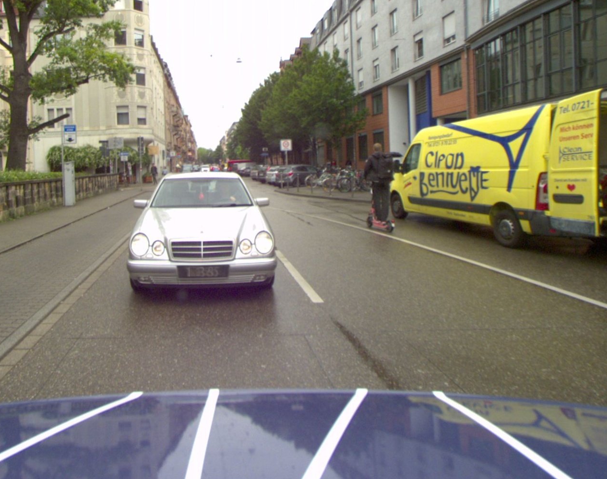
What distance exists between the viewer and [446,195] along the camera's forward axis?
10270 millimetres

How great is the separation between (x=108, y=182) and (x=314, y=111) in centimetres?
1951

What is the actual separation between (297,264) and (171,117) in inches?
2649

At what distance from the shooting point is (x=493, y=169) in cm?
877

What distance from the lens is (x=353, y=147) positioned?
43813mm

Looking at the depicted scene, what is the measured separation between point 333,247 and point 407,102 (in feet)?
94.9

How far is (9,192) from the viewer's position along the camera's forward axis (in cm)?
1123

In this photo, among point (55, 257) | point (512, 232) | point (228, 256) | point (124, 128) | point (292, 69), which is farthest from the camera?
point (292, 69)

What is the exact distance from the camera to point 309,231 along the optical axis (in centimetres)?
1107

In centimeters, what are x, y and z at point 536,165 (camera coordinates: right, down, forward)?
(360, -125, 777)

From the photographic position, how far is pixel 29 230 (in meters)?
10.3

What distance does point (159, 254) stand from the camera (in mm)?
4669

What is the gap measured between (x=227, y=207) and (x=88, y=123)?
3587cm

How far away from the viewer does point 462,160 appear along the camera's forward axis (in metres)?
9.70

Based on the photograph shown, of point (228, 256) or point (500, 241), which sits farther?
point (500, 241)

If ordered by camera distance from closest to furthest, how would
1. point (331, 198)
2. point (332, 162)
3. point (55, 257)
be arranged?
point (55, 257), point (331, 198), point (332, 162)

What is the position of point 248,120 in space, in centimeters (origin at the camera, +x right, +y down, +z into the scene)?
(-764, -1611, 5736)

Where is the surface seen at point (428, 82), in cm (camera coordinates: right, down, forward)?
(787, -1035, 2946)

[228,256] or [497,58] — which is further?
[497,58]

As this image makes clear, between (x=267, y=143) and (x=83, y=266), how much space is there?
182 feet

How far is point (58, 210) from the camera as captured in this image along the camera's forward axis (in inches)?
582

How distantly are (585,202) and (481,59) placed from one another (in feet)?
62.3

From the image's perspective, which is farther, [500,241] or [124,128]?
[124,128]
